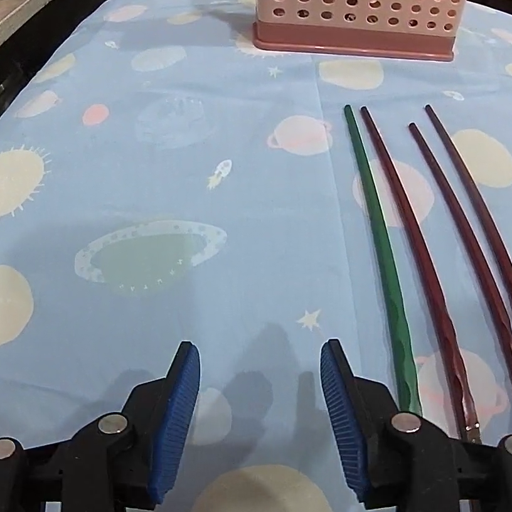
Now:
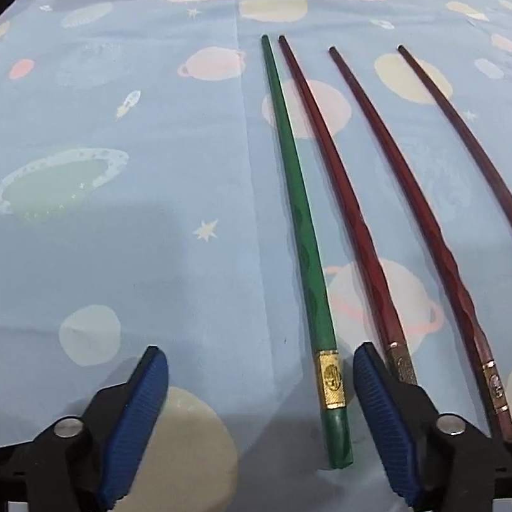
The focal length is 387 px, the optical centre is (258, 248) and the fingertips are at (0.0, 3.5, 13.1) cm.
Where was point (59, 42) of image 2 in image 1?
[134, 90]
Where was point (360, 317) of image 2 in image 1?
[441, 402]
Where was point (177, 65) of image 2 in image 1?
[265, 134]
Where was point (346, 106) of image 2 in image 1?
[428, 191]
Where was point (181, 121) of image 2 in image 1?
[276, 199]
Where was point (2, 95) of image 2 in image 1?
[76, 143]
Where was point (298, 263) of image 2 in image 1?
[393, 357]
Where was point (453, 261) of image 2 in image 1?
out of view
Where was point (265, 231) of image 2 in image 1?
[362, 324]
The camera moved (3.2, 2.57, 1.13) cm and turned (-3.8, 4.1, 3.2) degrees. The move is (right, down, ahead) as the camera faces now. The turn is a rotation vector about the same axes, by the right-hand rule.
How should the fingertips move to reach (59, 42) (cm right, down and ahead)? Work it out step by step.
In image 1: (134, 90)
Lens distortion: too large to triangulate
Estimated depth ≈ 23.0 cm
Right of the camera ≈ -14.8 cm
Down from the camera ≈ -15.3 cm
Offset = (right, down, depth) − fingertips = (-14.8, -15.3, 23.0) − (0.0, 3.5, 13.1) = (-14.8, -18.8, 9.9) cm
Between the fingers? no
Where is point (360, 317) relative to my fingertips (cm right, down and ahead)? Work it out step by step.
In image 1: (441, 402)
Lens distortion: too large to triangulate
Estimated depth ≈ 13.5 cm
Right of the camera ≈ 3.7 cm
Down from the camera ≈ 2.5 cm
Offset = (right, down, depth) − fingertips = (3.7, 2.5, 13.5) − (0.0, 3.5, 13.1) = (3.7, -1.0, 0.4) cm
Between the fingers? maybe
